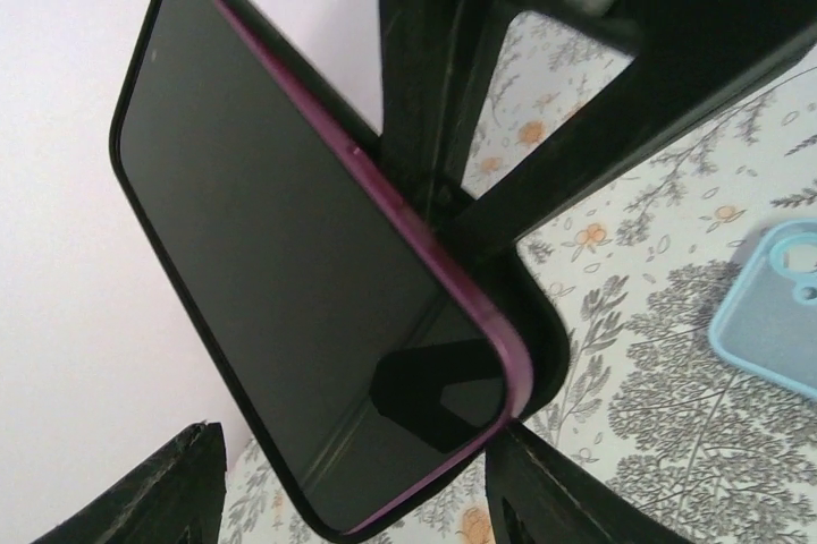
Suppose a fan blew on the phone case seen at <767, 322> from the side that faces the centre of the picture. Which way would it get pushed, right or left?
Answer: right
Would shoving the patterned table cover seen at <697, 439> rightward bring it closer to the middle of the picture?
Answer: no
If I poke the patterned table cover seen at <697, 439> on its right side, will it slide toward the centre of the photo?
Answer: yes
